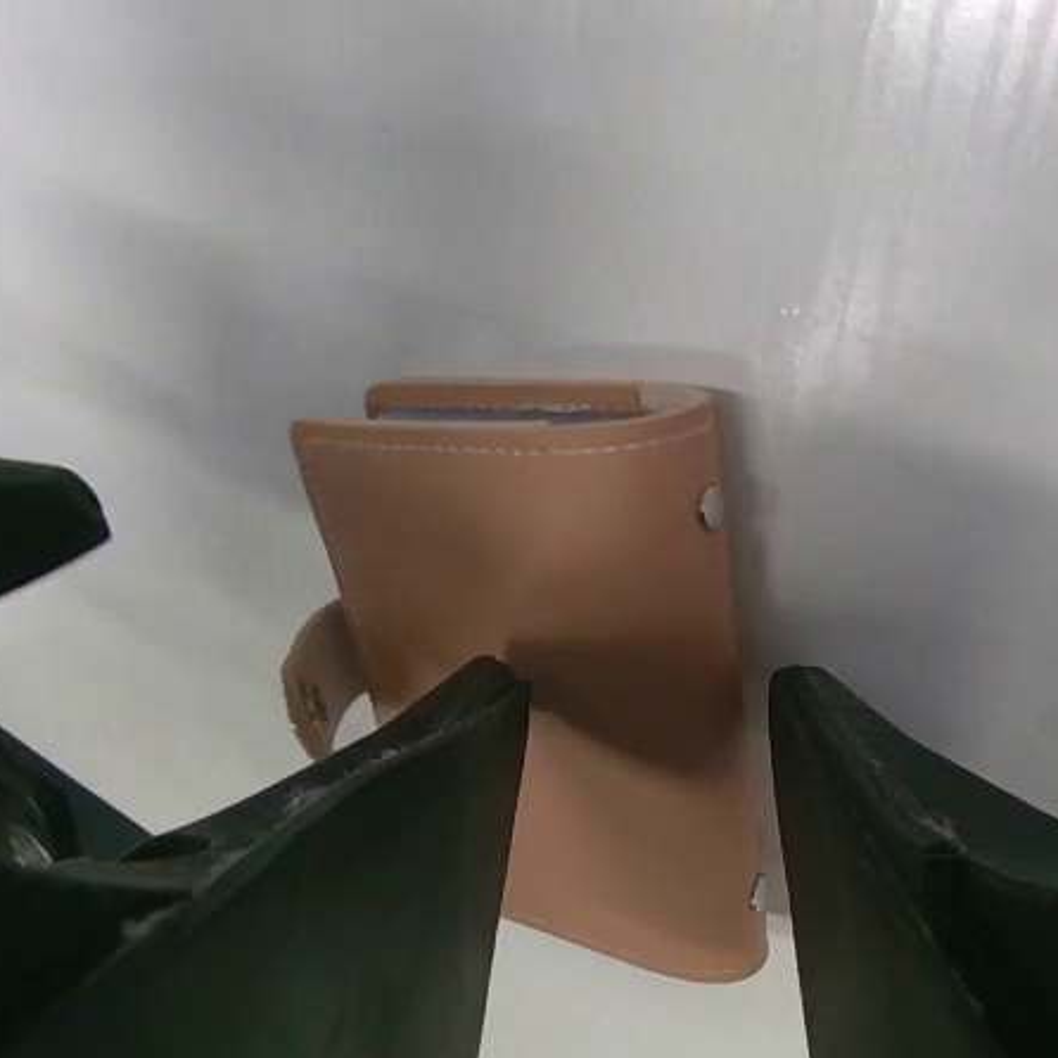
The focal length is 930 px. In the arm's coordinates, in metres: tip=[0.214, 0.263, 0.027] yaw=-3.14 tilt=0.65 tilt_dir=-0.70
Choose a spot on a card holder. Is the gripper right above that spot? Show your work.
Card holder: pixel (549, 617)
Where the gripper would land: (645, 688)
Gap right in the image ≈ -0.013 m
Gap up in the image ≈ 0.011 m
Image right, in the arm's axes = (cos(yaw), sin(yaw)) = (cos(-3.14), sin(-3.14)) = (-1.000, -0.002)
Image up, in the arm's axes = (-sin(yaw), cos(yaw)) = (0.002, -1.000)
Move = gap right × image right + gap up × image up = -0.013 × (-1.000, -0.002) + 0.011 × (0.002, -1.000) = (0.013, -0.011) m
Goal = tip + move = (0.214, 0.263) + (0.013, -0.011) = (0.227, 0.252) m
Length of the move = √(0.013² + (-0.011)²) = 0.017 m
Lined up (within 0.02 m)? 0.017 < 0.02, so yes
